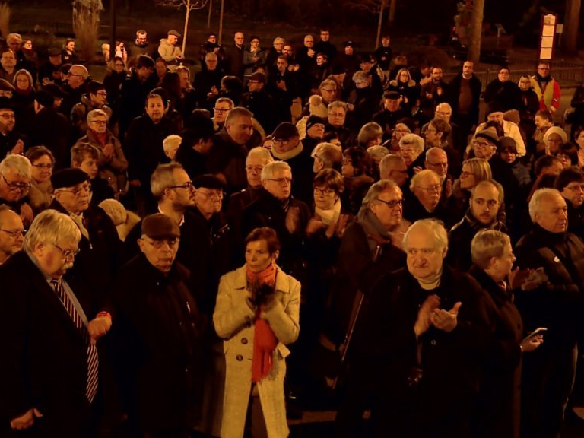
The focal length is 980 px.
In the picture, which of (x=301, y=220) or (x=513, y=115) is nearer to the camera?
(x=301, y=220)

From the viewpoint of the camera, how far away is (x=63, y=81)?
46.7 ft

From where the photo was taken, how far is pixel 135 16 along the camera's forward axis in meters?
44.1

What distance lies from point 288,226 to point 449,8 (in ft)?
135

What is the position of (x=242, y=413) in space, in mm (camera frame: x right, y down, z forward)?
(-294, 1147, 5765)

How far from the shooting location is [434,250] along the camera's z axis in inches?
205

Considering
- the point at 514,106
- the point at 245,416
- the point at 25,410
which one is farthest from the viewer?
the point at 514,106

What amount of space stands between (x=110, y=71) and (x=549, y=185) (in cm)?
790

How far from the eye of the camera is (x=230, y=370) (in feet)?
18.9

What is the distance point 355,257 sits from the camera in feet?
20.7

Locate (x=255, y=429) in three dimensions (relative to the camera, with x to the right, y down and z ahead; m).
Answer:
(-0.22, 1.26, 5.84)

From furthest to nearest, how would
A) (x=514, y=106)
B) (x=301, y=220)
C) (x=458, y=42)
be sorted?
(x=458, y=42), (x=514, y=106), (x=301, y=220)

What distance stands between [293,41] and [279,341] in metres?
24.7

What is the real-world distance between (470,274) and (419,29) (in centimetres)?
4110

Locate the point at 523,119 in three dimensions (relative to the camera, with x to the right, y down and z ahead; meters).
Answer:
(3.08, -1.32, 12.94)

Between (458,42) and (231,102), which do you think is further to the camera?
(458,42)

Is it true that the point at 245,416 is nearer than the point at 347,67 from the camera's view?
Yes

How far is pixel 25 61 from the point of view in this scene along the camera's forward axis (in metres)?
14.8

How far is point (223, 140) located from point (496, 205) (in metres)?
3.22

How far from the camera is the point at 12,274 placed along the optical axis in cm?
484

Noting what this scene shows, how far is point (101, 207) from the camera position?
6841 mm

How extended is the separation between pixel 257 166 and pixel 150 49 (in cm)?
1563

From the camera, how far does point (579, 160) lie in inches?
389
